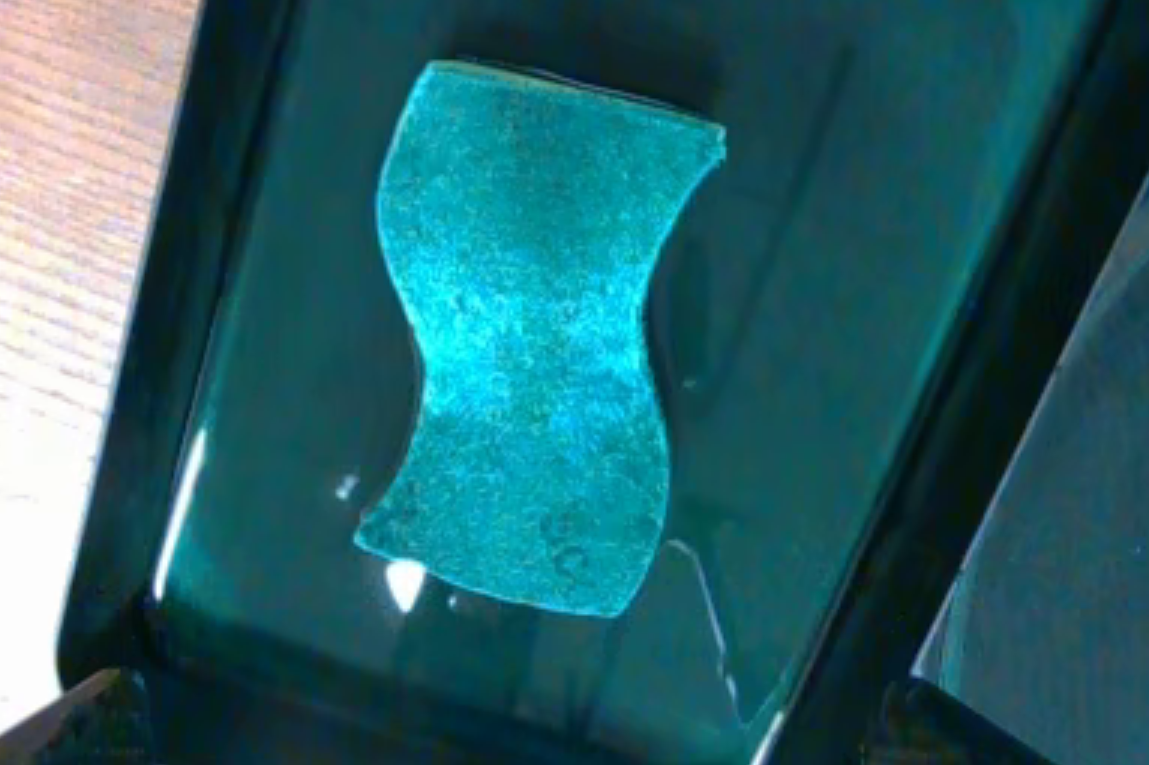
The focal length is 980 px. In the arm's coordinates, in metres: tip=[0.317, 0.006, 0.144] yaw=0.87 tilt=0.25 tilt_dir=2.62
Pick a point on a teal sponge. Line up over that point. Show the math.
Teal sponge: pixel (547, 172)
Going straight down, the gripper lands at: (533, 410)
Error right in the image ≈ 0.002 m
Error up in the image ≈ 0.053 m
Image right, in the arm's axes = (cos(yaw), sin(yaw)) = (cos(0.87), sin(0.87)) = (0.645, 0.764)
Image up, in the arm's axes = (-sin(yaw), cos(yaw)) = (-0.764, 0.645)
Move = error right × image right + error up × image up = 0.002 × (0.645, 0.764) + 0.053 × (-0.764, 0.645) = (-0.039, 0.036) m
Goal = tip + move = (0.317, 0.006) + (-0.039, 0.036) = (0.278, 0.042) m
Distance to move = √((-0.039)² + 0.036²) = 0.053 m
Already lined up (within 0.02 m)? 0.053 ≥ 0.02, so no
